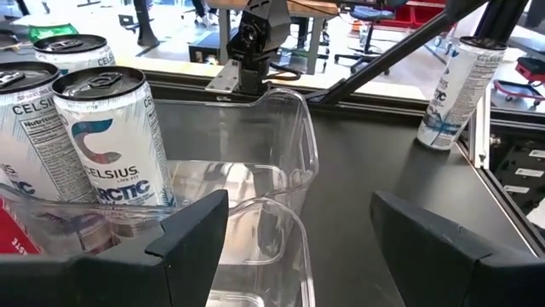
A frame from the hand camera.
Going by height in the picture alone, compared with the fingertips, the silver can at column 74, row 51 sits higher.
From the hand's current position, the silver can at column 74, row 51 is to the left.
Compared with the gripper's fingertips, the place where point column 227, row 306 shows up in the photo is lower.
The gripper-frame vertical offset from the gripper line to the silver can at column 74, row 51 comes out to 0.060 m up.
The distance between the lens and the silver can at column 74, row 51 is 0.226 m.
